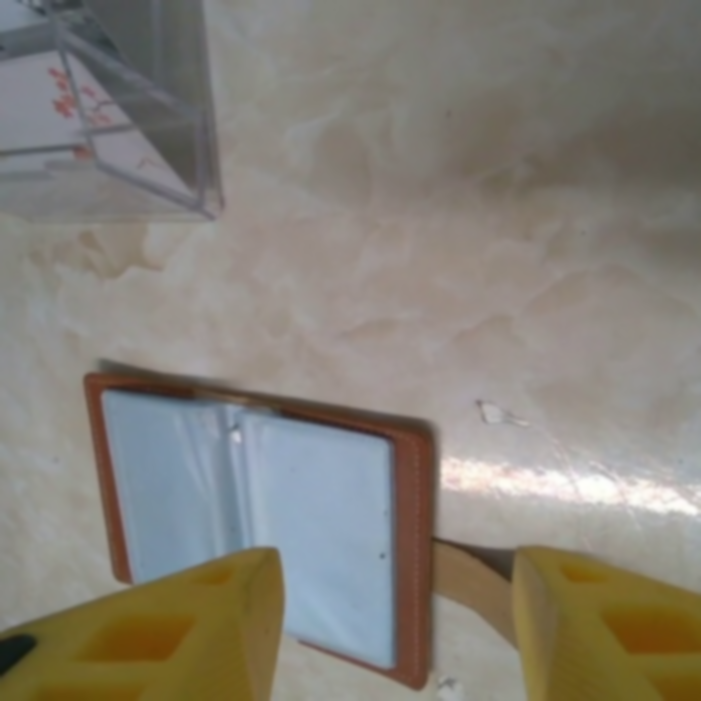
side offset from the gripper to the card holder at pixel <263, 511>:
Left: 2.0 inches
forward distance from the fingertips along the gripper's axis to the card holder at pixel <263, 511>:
4.0 inches
